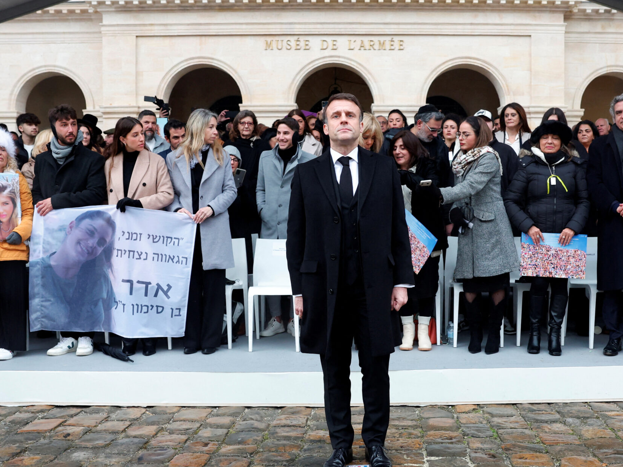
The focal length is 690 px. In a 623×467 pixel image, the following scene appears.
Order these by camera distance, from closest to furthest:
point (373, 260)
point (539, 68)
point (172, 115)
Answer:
point (373, 260)
point (539, 68)
point (172, 115)

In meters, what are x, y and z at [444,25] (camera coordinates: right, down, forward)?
(3.63, -5.67, 18.55)

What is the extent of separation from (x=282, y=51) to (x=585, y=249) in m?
14.2

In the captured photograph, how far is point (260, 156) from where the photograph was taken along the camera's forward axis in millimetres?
7334

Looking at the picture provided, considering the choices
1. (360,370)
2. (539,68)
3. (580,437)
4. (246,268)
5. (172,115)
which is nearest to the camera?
(580,437)

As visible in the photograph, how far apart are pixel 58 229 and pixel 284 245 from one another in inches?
79.9

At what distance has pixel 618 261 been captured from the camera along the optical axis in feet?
19.2

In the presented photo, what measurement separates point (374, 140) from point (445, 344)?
2.05 metres

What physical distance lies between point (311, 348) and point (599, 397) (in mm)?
2787

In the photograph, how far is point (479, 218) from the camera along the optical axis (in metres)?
6.03

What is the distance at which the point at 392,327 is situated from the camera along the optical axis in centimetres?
388

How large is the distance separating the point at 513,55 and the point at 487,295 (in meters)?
13.3

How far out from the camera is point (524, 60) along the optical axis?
18.6 meters

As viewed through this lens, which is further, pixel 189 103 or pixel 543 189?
pixel 189 103

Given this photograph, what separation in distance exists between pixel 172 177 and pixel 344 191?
9.79 ft

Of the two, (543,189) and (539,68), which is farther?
(539,68)

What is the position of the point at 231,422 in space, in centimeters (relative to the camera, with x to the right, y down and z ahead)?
(-58, 138, 502)

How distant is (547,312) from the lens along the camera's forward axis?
6788mm

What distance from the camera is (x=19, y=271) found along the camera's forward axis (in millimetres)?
6341

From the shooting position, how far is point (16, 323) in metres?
6.32

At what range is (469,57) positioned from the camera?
61.1ft

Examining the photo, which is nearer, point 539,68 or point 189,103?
point 539,68

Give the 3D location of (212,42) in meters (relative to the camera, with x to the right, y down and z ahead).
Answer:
(-2.69, -5.21, 18.98)
